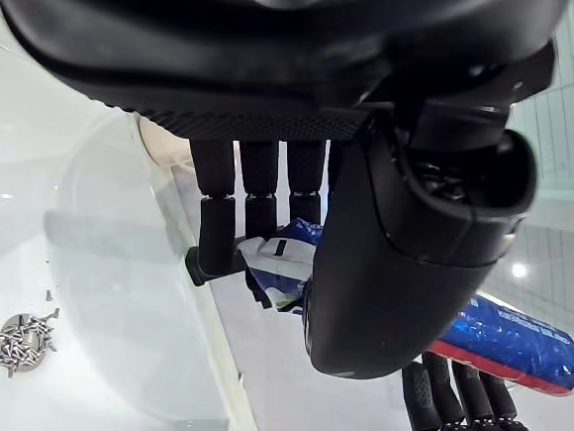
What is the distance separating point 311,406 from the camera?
1.790ft

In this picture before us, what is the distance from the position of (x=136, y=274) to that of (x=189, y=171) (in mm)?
162

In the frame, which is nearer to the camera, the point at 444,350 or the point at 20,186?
the point at 444,350

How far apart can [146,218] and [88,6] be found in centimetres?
41.4

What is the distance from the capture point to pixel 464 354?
0.11 m

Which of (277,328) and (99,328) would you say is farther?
(277,328)

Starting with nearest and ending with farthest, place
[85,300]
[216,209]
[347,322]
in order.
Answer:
[347,322] < [216,209] < [85,300]

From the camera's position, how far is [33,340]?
1.101 feet

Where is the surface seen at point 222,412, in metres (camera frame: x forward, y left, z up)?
(0.424, 0.093, -0.286)

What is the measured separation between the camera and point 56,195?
39.4 centimetres

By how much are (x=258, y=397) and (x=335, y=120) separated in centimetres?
59.8

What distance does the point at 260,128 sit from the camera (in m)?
0.08

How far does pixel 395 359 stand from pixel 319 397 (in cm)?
57.1

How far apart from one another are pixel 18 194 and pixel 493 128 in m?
0.44

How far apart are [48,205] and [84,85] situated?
0.42 meters

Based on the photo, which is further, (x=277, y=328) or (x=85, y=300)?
(x=277, y=328)

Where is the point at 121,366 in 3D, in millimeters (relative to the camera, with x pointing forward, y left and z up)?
(399, 217, -199)

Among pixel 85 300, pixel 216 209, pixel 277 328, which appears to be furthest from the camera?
pixel 277 328

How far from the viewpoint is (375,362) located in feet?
0.23

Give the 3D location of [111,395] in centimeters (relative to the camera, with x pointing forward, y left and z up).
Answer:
(38.4, 22.3, -23.0)

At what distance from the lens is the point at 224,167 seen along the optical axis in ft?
0.43

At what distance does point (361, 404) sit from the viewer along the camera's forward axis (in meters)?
0.55

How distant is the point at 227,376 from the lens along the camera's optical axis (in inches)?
19.19
